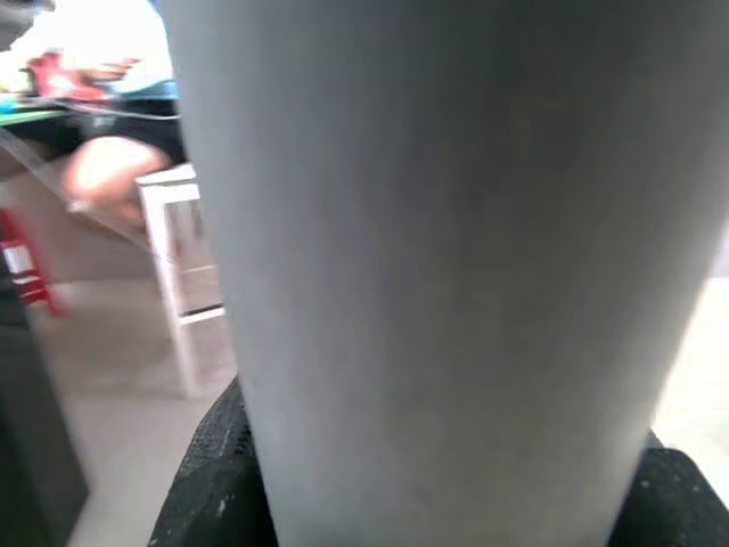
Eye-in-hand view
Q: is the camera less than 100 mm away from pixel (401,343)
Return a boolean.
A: True
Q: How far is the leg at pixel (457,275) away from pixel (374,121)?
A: 1.7 cm
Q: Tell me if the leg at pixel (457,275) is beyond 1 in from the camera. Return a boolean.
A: True
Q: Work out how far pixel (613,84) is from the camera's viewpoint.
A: 4.1 cm.
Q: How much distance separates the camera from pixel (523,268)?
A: 4.7 cm from the camera.
